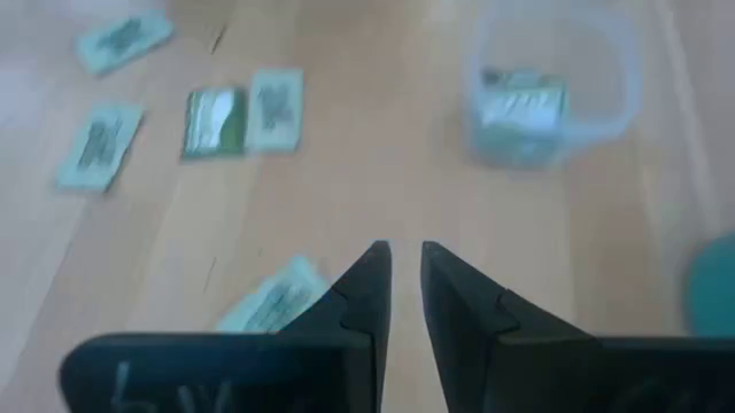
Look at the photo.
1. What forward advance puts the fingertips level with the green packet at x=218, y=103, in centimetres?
15.1 cm
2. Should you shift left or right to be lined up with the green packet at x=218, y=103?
left
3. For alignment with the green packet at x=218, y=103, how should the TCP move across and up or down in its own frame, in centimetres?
left: 10.5 cm, then up: 3.3 cm
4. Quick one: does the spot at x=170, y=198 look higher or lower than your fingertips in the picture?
higher
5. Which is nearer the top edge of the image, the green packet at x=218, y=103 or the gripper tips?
the green packet at x=218, y=103
